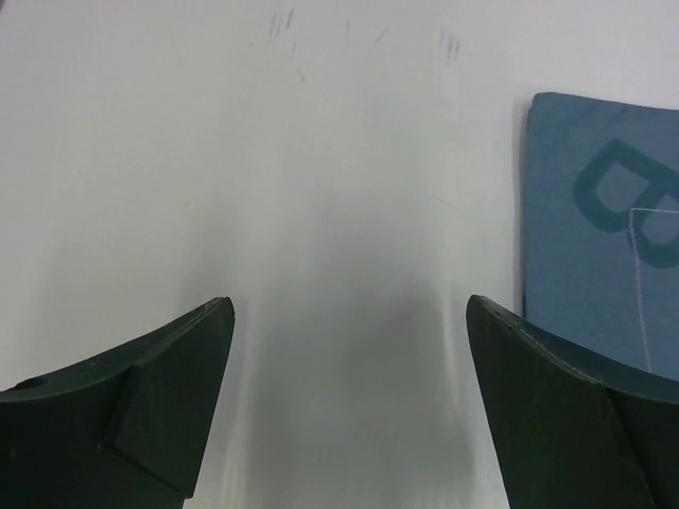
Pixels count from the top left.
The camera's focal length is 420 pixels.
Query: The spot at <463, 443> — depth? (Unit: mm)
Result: 155
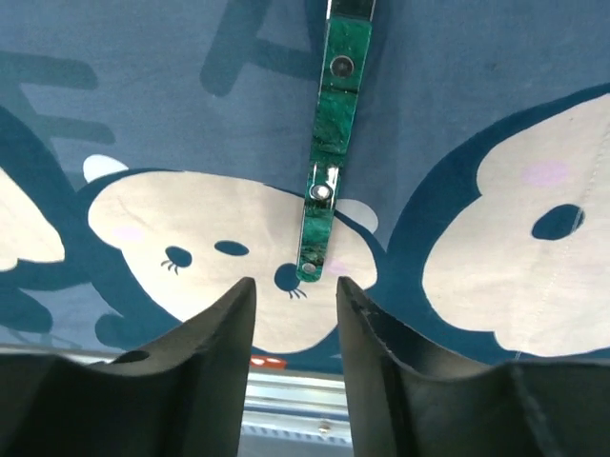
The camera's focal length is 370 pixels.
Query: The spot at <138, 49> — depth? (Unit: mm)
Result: 116
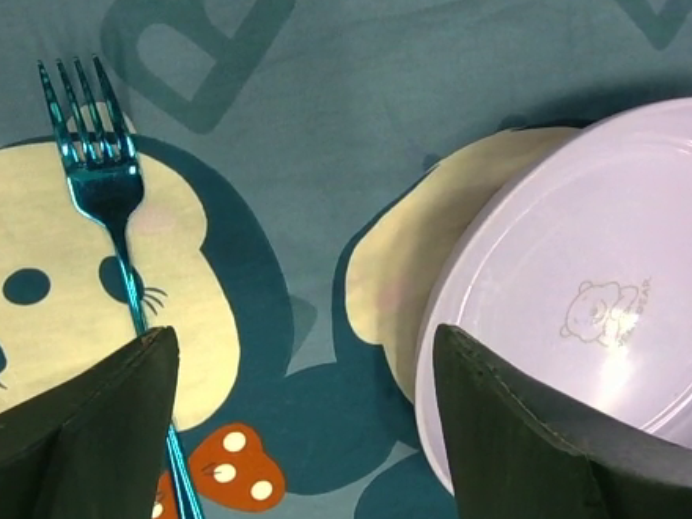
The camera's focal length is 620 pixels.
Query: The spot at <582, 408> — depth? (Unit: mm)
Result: 97
